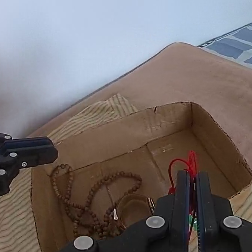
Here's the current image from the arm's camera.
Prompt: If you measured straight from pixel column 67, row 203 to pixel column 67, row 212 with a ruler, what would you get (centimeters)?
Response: 1.2 centimeters

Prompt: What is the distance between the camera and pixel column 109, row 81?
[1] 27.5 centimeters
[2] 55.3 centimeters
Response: 2

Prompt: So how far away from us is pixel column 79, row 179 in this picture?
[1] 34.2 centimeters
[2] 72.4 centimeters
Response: 1

